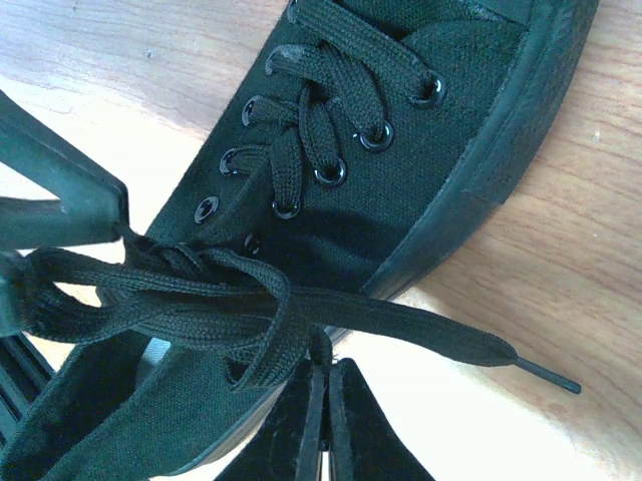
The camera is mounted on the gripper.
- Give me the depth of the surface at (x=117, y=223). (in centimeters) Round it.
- Somewhere near 10 cm.
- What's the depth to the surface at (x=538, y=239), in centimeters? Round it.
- The surface at (x=538, y=239) sits about 12 cm away.
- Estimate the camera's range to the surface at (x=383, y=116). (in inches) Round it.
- It's about 4 in away.
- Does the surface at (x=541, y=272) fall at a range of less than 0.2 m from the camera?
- Yep
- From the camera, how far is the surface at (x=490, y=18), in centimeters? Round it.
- 9 cm or so.
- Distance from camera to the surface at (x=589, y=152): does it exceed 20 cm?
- Nope
